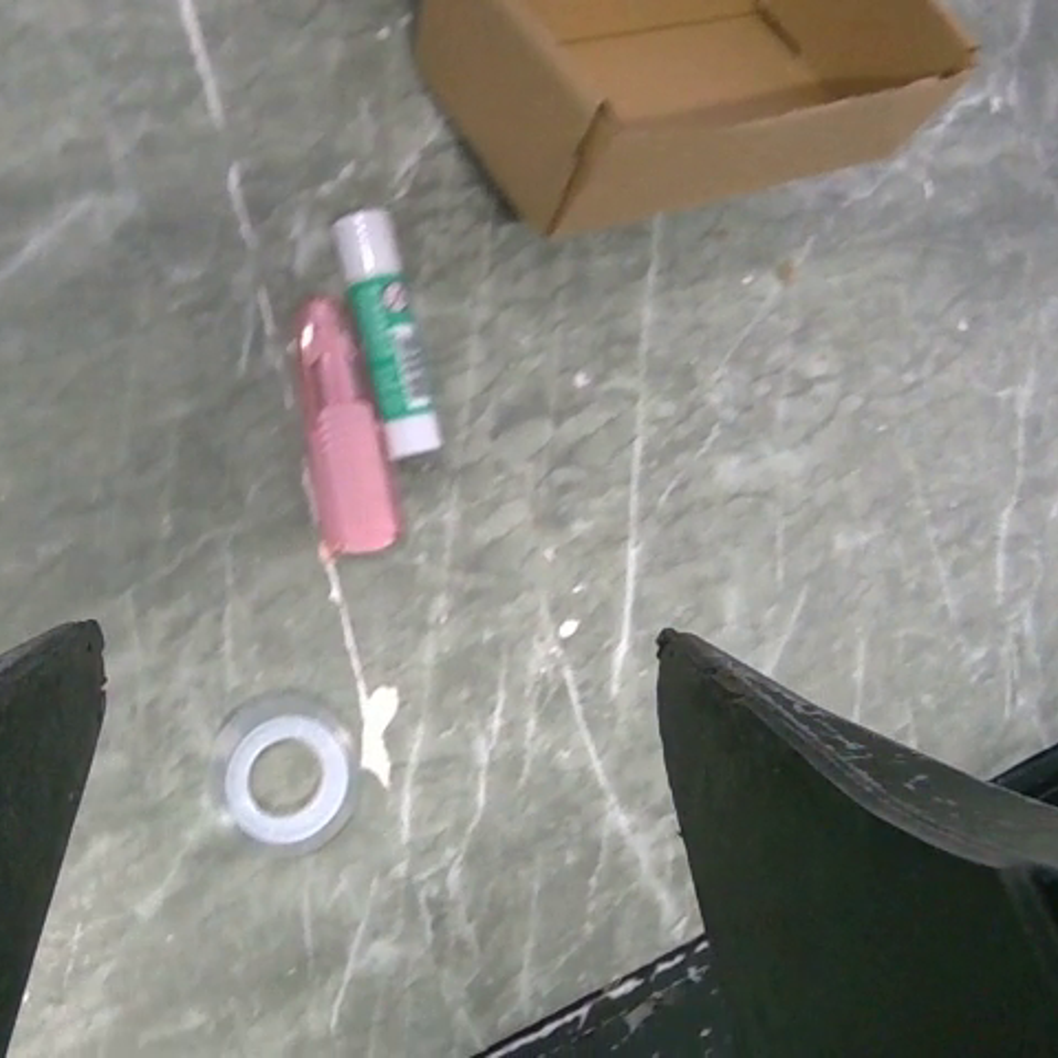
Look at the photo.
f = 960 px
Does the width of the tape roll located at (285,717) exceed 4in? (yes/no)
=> no
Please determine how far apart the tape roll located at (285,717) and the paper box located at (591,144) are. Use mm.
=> 200mm
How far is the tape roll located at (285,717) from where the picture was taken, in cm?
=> 30.6cm
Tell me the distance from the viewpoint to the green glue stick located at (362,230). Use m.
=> 0.315m
